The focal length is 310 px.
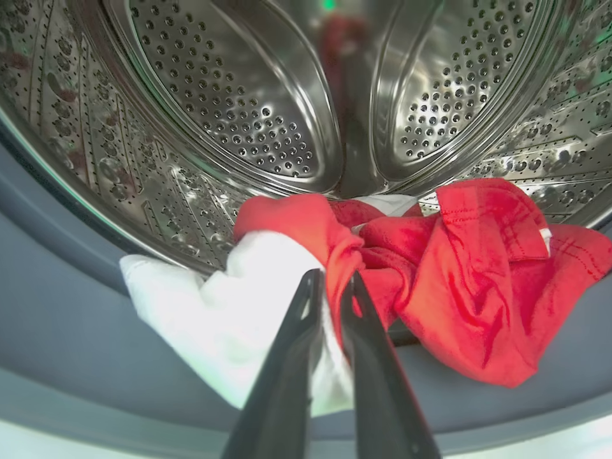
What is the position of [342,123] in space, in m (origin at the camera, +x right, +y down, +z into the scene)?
(0.048, -0.135, 0.401)

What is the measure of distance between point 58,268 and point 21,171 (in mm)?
42

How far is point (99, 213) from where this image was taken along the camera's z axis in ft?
0.530

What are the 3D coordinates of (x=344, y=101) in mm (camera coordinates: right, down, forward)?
(49, -157, 386)

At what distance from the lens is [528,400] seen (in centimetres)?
11.6

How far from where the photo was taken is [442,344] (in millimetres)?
114

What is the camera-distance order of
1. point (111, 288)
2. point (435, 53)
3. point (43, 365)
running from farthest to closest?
point (435, 53), point (111, 288), point (43, 365)

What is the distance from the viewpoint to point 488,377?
112 mm

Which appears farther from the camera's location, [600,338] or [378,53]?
[378,53]

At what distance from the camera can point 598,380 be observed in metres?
0.108

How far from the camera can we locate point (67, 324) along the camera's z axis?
12.1cm

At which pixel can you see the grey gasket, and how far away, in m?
(10,255), 0.115 m

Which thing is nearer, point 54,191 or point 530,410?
point 530,410

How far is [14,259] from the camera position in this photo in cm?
11.5

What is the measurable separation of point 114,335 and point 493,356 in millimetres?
153

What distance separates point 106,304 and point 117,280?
0.015 meters

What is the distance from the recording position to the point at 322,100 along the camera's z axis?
1.271ft
